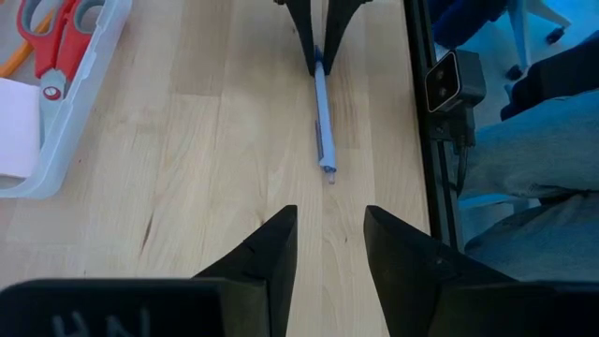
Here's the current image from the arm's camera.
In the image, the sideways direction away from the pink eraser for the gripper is right.
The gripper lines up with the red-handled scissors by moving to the left.
